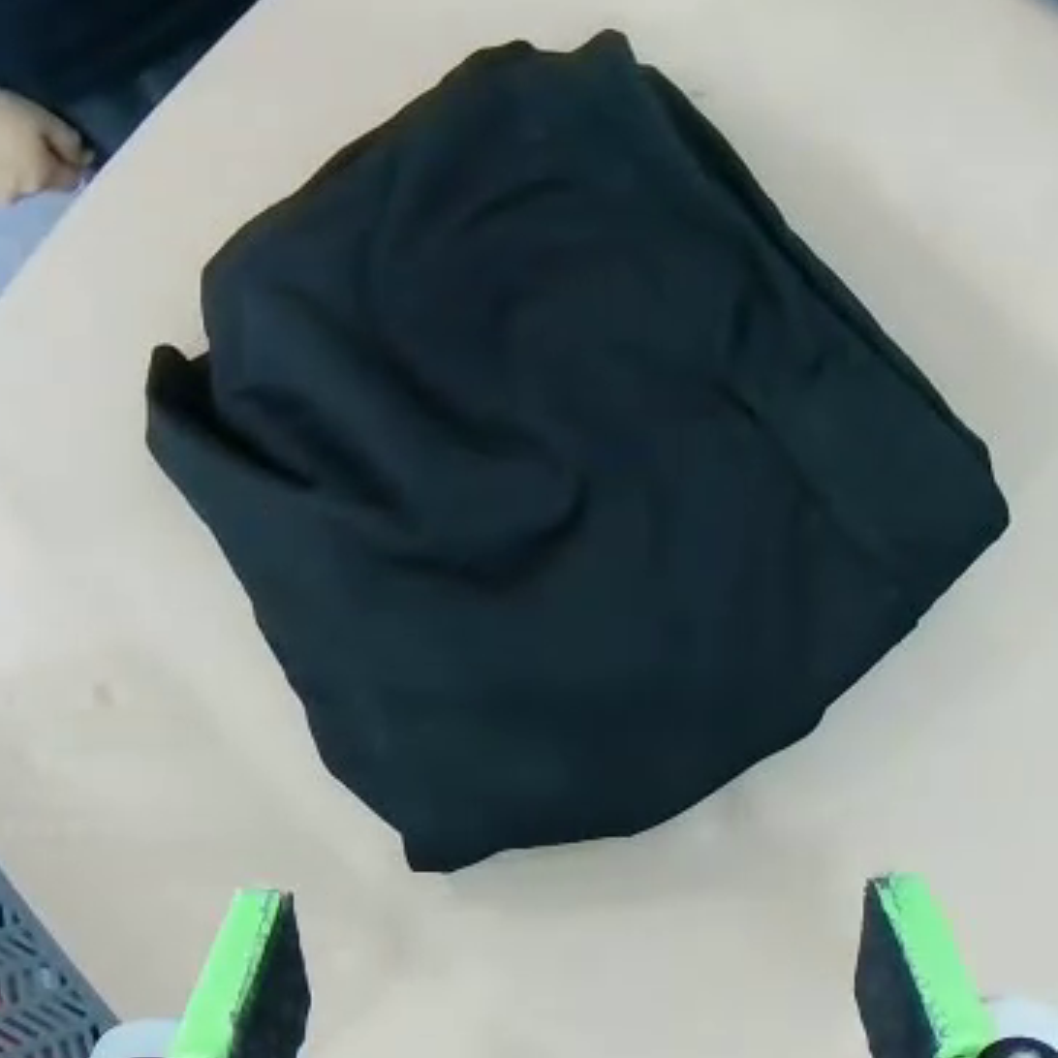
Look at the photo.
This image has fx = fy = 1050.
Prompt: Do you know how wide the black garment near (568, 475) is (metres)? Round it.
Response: Roughly 0.23 meters

